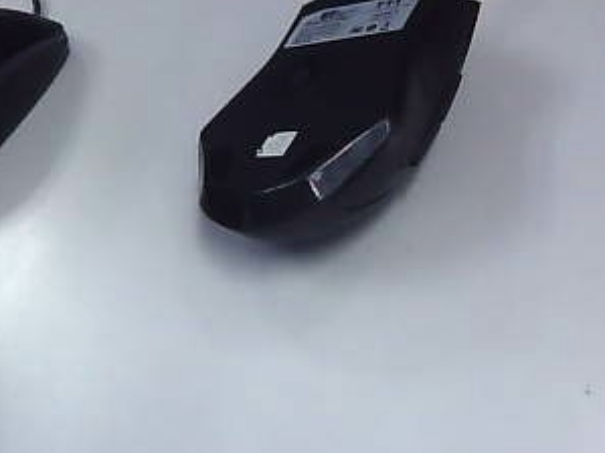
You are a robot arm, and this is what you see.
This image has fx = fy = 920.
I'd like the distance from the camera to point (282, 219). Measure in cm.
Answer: approximately 26.0 cm
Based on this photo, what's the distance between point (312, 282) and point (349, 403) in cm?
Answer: approximately 4.5 cm
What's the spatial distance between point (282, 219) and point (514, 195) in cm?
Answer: approximately 8.4 cm
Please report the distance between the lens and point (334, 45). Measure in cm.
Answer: approximately 29.8 cm
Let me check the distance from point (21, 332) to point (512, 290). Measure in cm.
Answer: approximately 14.9 cm
